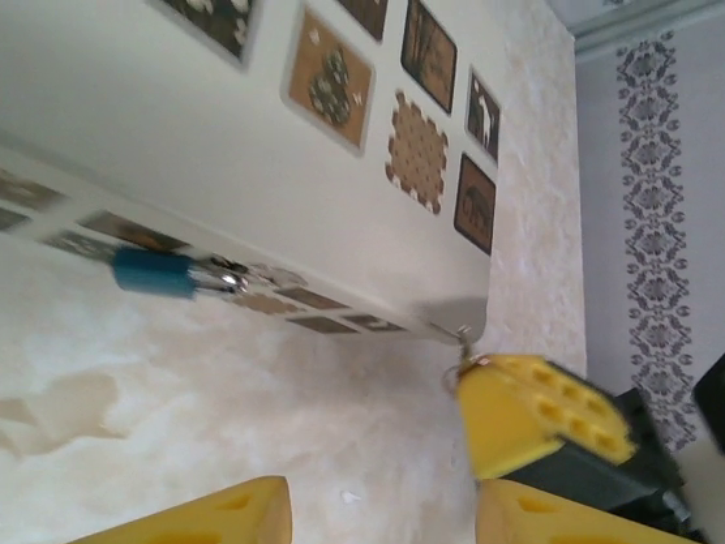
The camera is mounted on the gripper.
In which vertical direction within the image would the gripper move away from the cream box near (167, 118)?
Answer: down
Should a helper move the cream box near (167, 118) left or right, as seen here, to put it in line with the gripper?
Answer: right
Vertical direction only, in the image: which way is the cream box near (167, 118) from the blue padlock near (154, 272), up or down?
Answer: up
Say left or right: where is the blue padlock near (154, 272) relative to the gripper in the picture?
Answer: left
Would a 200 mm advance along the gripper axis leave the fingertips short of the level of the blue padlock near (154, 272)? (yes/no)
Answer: no
